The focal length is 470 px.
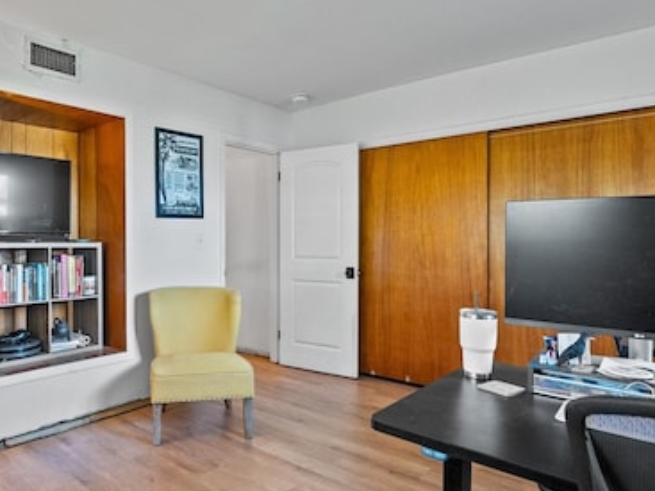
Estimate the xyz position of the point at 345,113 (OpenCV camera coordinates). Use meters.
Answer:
(0.12, -1.21, 4.37)

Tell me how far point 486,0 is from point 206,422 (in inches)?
117

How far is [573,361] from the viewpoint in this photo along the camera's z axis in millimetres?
1689

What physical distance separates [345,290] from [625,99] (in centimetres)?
229

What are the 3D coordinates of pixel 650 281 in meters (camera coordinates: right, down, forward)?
(0.87, 0.10, 1.53)

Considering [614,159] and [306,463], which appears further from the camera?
[614,159]

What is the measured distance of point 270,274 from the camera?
15.4 feet

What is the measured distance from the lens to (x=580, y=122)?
352 cm

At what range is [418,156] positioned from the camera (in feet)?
13.3

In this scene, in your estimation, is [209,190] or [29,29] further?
[209,190]

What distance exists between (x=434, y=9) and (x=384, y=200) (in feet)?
5.66

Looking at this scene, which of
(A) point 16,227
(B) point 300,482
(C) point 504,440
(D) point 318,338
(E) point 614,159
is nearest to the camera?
(C) point 504,440

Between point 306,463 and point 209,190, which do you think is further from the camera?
point 209,190

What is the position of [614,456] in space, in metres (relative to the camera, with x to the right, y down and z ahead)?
(0.45, 0.34, 0.88)

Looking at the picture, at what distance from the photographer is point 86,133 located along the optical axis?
331 cm

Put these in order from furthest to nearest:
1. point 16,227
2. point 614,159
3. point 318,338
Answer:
point 318,338, point 614,159, point 16,227

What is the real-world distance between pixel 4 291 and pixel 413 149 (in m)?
3.24

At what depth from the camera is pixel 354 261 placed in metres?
4.17

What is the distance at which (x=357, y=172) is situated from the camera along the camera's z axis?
4.19m

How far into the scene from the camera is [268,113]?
439 centimetres

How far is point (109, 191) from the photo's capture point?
10.4ft

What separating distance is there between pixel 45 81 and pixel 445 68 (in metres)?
2.85

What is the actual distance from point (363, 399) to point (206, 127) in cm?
245
